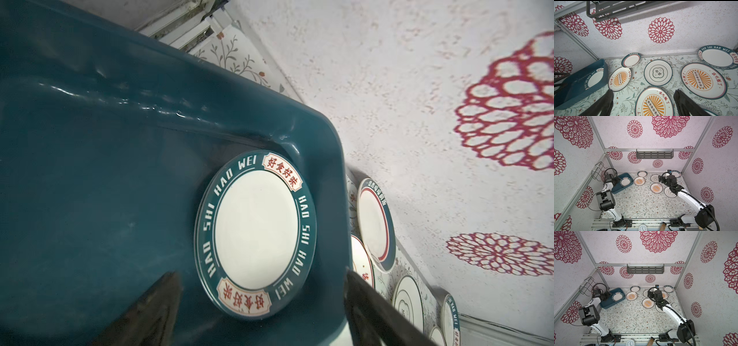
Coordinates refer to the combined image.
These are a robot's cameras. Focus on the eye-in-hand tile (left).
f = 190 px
### How far in the gripper's pointing direction does the teal-rimmed plate at <258, 227> lie beyond the fingertips (metres)? A rough figure will do. Answer in JSON.
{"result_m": 0.12}

